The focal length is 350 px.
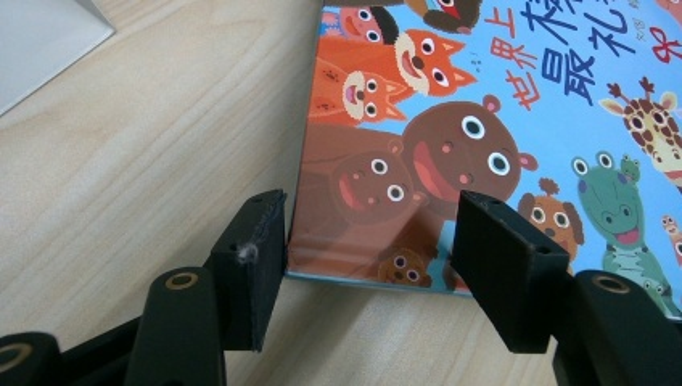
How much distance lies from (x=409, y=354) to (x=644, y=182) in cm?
11.8

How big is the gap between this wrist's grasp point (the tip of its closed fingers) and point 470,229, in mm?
35

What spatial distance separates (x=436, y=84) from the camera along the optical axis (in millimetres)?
129

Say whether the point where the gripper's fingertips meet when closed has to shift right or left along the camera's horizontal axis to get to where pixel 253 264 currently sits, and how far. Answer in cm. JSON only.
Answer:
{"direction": "left", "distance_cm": 2.6}

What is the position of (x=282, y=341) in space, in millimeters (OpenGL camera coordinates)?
(-20, -51, -120)

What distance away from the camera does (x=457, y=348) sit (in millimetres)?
137

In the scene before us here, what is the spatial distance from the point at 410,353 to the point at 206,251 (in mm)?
84

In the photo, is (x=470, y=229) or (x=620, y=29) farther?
(x=620, y=29)

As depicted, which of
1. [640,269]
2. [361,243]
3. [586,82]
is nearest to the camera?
[361,243]

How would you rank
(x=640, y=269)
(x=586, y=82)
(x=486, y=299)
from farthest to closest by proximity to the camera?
(x=586, y=82), (x=640, y=269), (x=486, y=299)

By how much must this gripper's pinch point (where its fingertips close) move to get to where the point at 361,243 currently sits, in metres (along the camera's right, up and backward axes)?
(-0.004, -0.007, 0.011)

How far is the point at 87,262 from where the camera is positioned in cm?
11.1

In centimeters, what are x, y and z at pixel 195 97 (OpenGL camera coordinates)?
(-5.7, 3.8, -13.7)

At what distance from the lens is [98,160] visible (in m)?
0.121

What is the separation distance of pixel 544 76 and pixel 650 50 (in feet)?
0.251

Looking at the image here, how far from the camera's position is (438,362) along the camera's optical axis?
0.133m

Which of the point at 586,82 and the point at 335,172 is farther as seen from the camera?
the point at 586,82

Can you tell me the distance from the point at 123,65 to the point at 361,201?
107 mm

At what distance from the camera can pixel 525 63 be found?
0.145 metres

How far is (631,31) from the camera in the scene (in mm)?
173

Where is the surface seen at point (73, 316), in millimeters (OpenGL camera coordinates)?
(-82, -38, -106)

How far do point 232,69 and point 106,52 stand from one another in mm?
46

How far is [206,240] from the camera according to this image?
0.123m

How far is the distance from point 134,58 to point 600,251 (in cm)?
18.9

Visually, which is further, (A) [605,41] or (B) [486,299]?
(A) [605,41]

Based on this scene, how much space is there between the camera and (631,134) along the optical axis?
14.8 centimetres

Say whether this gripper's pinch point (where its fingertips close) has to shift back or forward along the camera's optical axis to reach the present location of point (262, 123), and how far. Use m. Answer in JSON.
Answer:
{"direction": "forward", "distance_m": 0.028}
